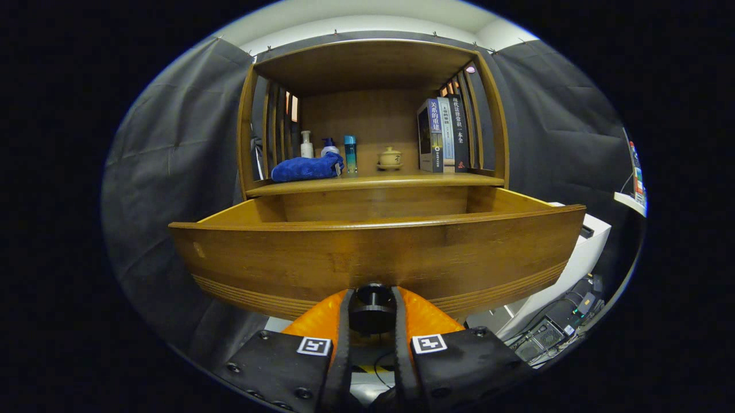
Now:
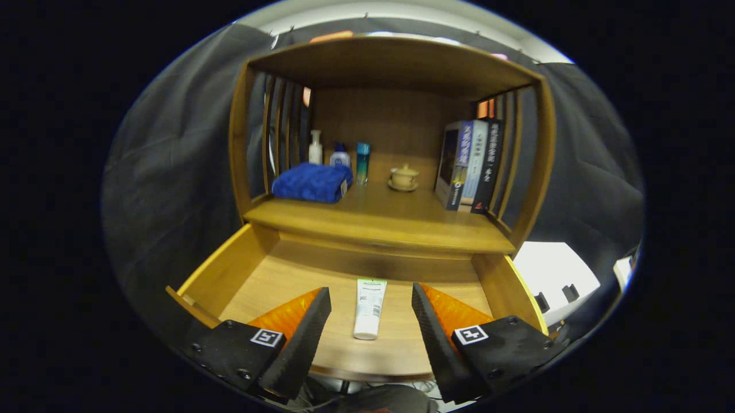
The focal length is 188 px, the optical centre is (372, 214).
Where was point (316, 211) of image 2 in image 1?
[317, 182]
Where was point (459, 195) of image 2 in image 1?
[440, 158]
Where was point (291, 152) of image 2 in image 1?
[286, 149]
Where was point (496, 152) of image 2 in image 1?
[461, 119]
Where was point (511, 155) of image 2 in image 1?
[474, 118]
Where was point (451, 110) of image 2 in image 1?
[419, 99]
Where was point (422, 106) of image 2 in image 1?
[394, 102]
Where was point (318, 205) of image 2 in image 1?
[317, 180]
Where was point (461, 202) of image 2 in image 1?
[445, 163]
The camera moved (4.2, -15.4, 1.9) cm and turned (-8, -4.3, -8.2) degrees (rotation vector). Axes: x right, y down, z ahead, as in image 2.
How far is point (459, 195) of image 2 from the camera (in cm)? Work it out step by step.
In image 1: (440, 158)
Lens distortion: too large to triangulate
Estimated depth ≈ 38.3 cm
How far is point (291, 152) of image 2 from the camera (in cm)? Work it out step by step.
In image 1: (286, 149)
Lens distortion: too large to triangulate
Estimated depth ≈ 53.5 cm
